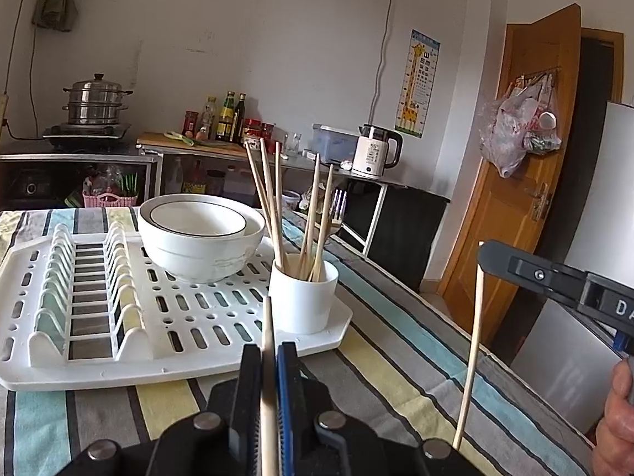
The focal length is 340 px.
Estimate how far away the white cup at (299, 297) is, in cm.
34.0
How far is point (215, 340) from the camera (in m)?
0.311
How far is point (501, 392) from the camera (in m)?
0.306
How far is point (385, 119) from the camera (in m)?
1.803
